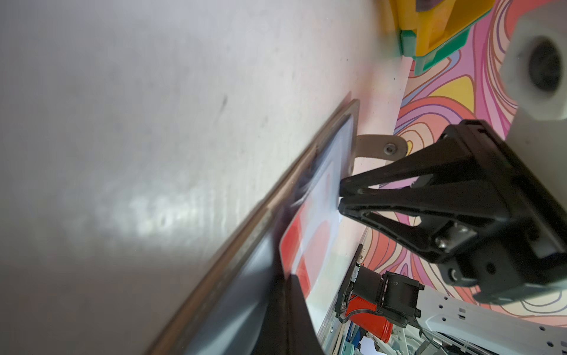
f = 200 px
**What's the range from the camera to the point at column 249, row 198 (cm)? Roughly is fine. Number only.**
7

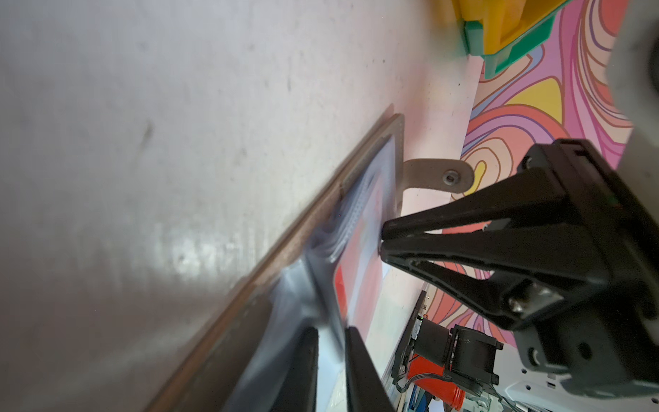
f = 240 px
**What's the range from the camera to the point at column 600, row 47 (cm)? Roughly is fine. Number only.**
48

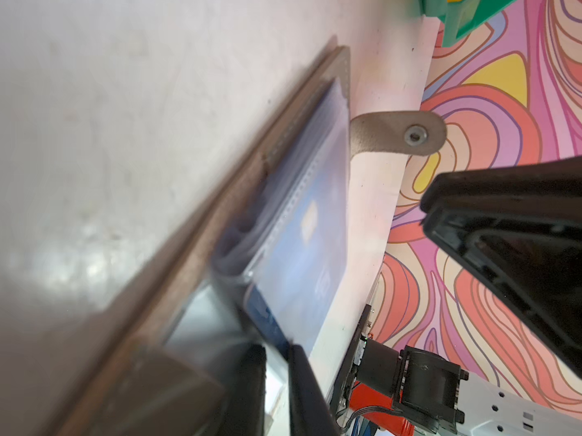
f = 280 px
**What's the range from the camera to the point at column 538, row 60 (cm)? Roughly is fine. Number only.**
52

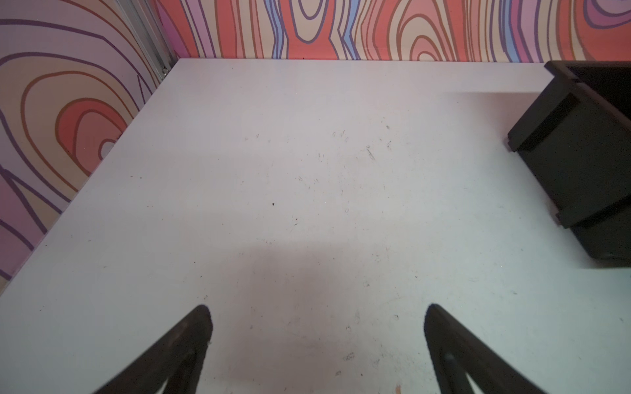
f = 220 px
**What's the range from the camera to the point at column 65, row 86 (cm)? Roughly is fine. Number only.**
27

